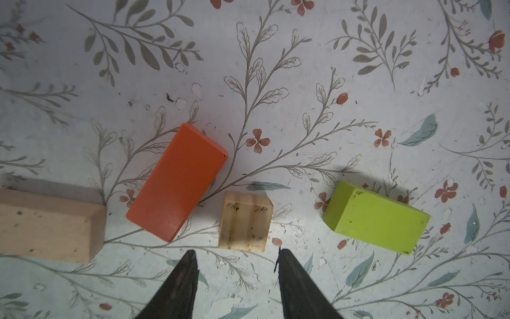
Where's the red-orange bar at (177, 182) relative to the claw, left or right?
left
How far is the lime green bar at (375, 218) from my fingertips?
89 millimeters
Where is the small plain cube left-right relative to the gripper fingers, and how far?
3 millimeters right
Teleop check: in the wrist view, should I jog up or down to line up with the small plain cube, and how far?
8 millimeters up
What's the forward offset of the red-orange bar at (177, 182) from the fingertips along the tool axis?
22 millimeters
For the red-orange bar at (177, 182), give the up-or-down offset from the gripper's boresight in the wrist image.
32 millimeters up
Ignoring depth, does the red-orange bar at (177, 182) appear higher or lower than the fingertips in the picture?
higher
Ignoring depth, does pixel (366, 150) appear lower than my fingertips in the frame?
no
